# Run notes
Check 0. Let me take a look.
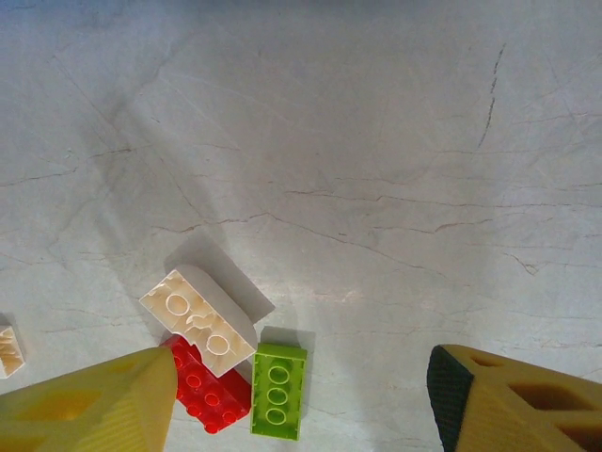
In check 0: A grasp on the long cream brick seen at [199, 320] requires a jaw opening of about 35 millimeters.
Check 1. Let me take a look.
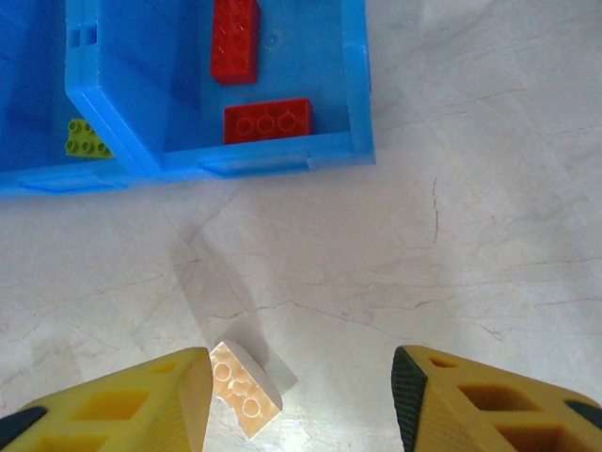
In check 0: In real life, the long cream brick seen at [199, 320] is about 64 millimeters long.
